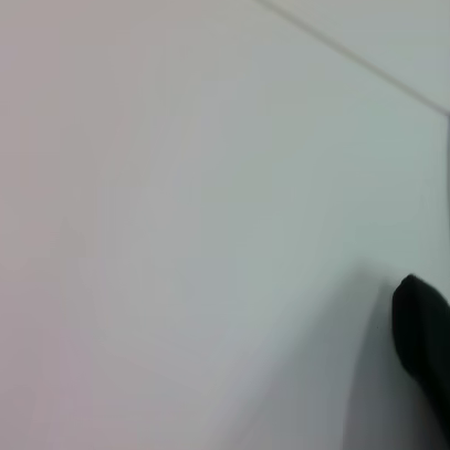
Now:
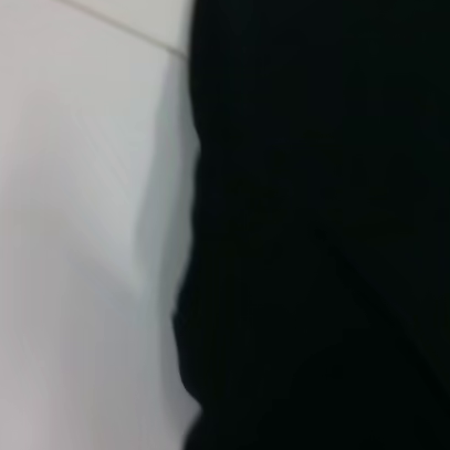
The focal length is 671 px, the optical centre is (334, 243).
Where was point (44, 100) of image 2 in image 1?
[372, 150]
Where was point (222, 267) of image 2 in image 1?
out of view
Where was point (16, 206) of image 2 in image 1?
[362, 231]
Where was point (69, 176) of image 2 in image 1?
[393, 212]
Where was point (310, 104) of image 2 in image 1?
out of view
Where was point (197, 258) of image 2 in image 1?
out of view
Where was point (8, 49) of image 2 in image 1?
[346, 109]
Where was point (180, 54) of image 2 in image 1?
out of view
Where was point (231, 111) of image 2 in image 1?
out of view
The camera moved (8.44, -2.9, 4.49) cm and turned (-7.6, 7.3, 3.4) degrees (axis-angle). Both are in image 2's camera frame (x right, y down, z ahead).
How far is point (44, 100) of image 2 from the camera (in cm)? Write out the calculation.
Same point in image 1: (372, 150)
Lens distortion: small
Without the rotation = (372, 150) rotated by (7.6, -7.3, -3.4) degrees = (278, 57)
Parallax in x = 278 - 44 = 234 px
Pixels from centre = 278 - 334 = -56 px
Depth = (focal length · move right - pixels from centre · move ahead) / parallax = (671 · 8.44 - (-56) · 4.49) / 234 = (5663.24 - (-251.44)) / 234 = 5914.68 / 234 = 25.3 cm
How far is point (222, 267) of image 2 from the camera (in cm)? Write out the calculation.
Same point in image 1: out of view, so can't triangulate
Depth ≈ 26.5 cm
